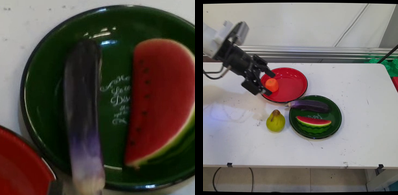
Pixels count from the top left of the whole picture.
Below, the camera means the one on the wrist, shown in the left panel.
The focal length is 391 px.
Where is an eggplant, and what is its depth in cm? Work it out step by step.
Pixel: (83, 122)
Edges: (66, 127), (98, 126)
Apparent size = sqrt((98 - 66)^2 + (127 - 126)^2) = 32 px
Physical size ≈ 3.0 cm
Depth = focal length * physical size / apparent size = 391 * 3.0 / 32 = 36.7 cm
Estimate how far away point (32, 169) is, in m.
0.371
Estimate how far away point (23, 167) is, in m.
0.378
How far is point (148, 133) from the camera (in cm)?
38.3
